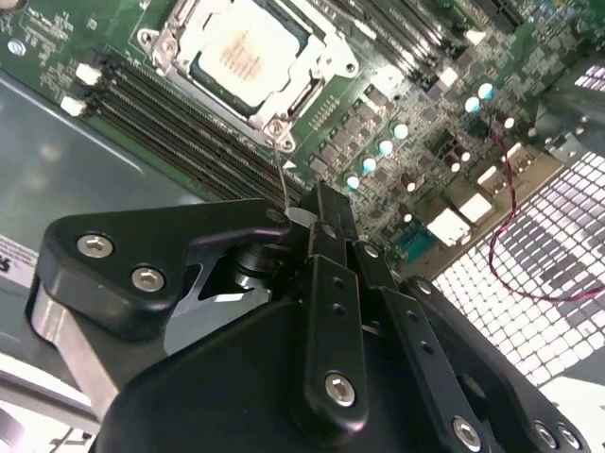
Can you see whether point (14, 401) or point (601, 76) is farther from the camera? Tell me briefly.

Point (601, 76), I'd say.

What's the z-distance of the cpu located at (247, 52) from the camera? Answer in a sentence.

It's roughly 19.5 cm from the lens.

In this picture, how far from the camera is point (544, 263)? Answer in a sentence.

It's 17.8 cm away.

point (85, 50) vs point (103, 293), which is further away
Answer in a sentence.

Point (85, 50) lies farther out.

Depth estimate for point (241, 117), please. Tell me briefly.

Roughly 21.5 cm from the viewpoint.

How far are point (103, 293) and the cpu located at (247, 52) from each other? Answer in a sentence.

The distance is about 16.5 cm.

